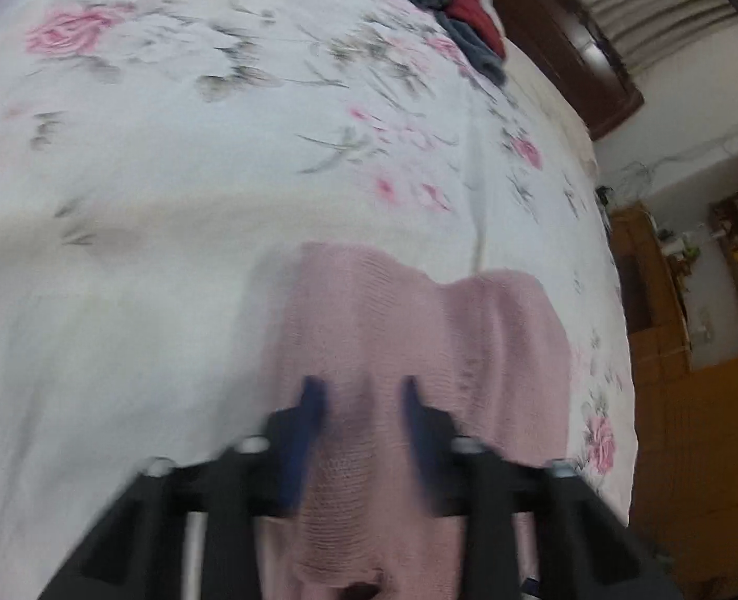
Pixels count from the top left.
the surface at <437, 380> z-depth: 6.0 inches
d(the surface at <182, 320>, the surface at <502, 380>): 6.7 inches
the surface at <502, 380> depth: 6.6 inches
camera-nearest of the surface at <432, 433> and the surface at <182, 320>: the surface at <432, 433>
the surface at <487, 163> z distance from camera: 15.6 inches
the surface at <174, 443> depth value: 4.2 inches
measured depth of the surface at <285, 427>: 3.3 inches
